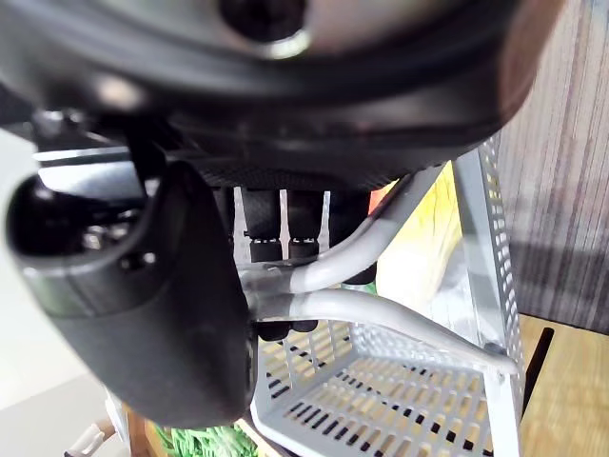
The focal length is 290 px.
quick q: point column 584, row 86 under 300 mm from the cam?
No.
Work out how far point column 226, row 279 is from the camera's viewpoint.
67 mm.
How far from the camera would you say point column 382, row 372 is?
343 mm.
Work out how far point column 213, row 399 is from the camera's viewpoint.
68 mm.
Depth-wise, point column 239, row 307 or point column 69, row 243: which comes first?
Point column 69, row 243.
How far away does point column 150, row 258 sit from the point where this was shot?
44 mm.
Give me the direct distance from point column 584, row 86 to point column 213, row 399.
813 mm.
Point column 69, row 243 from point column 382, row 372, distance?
364 mm.
